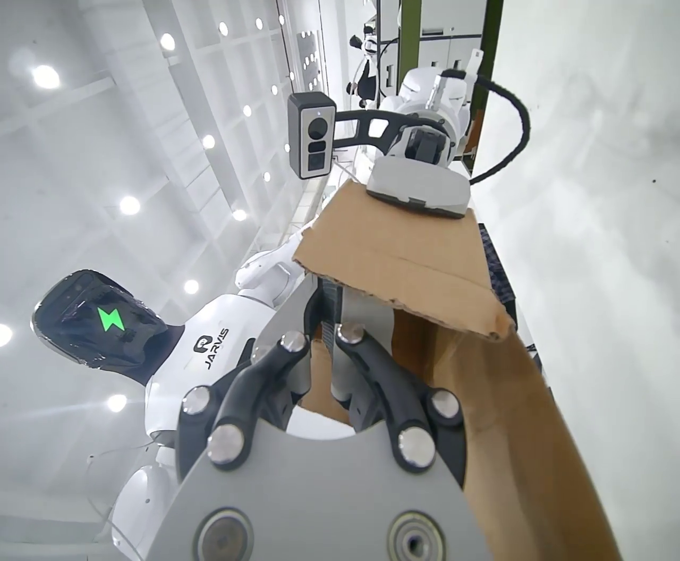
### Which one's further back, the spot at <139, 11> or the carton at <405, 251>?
I think the spot at <139, 11>.

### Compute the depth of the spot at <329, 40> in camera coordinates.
Estimated at 4.9m.

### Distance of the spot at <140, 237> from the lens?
Around 3.7m.

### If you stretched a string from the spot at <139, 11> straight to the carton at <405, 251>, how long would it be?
The distance is about 5.5m.

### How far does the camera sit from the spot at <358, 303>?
It's roughly 0.1m from the lens.

